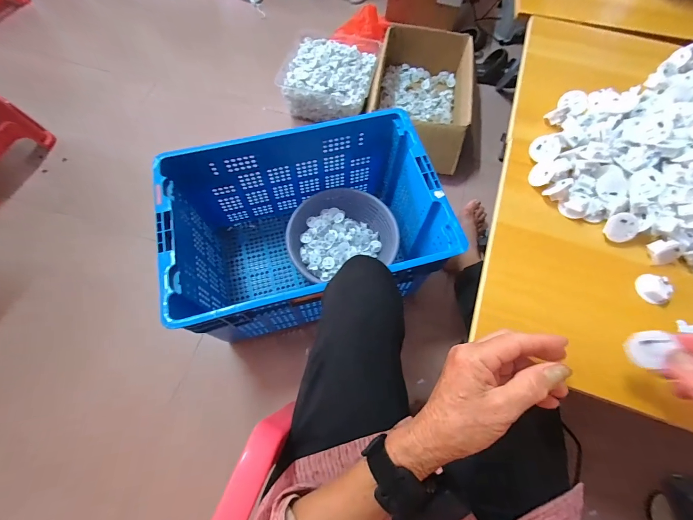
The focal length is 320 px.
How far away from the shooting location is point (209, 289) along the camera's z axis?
2.483 feet

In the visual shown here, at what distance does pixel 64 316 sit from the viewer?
1050 mm

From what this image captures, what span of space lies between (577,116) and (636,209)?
0.160 meters

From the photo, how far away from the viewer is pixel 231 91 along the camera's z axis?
1.414 meters

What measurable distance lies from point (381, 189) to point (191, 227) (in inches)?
21.12

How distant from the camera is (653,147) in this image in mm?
382

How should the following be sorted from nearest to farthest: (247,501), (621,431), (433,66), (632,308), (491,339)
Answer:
(491,339)
(247,501)
(632,308)
(621,431)
(433,66)

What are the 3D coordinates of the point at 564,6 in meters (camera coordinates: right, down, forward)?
(0.516, -0.600, 0.758)

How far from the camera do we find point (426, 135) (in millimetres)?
1018

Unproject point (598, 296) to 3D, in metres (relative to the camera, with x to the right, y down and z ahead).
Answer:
(0.277, 0.040, 0.352)

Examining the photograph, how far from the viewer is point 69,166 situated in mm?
1103

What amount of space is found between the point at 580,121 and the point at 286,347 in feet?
2.584

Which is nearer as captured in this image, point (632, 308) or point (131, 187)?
point (632, 308)

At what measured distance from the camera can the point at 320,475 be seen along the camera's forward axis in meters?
0.362

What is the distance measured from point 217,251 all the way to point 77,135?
761 mm

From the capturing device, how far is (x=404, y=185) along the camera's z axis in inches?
32.17

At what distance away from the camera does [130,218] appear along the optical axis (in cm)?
129.5

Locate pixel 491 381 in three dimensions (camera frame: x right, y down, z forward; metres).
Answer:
(0.116, 0.097, 0.257)

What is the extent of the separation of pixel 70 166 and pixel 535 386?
57.07 inches

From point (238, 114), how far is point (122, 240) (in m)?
0.690

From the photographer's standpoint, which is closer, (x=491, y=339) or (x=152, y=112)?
(x=491, y=339)

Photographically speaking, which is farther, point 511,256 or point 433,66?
point 433,66

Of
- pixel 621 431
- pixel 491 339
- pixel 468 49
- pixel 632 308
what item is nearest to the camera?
pixel 491 339
